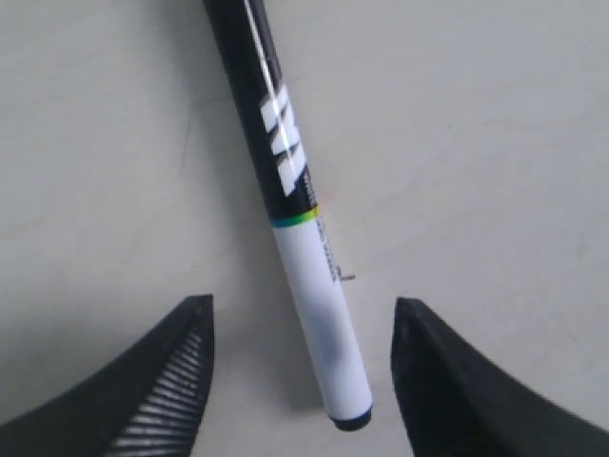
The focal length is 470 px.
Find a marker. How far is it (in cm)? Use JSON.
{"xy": [240, 24], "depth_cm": 11.8}
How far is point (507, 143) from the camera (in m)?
0.136
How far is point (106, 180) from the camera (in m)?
0.145
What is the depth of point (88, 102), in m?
0.139
